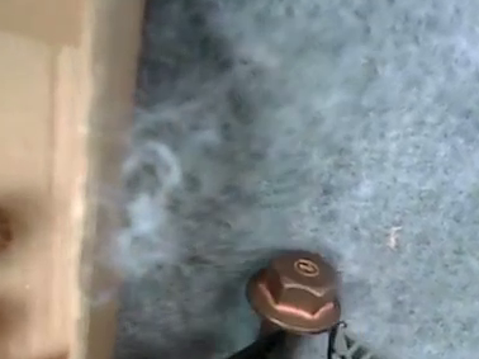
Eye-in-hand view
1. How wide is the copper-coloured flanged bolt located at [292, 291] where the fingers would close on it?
around 2 cm
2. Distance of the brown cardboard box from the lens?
around 9 cm
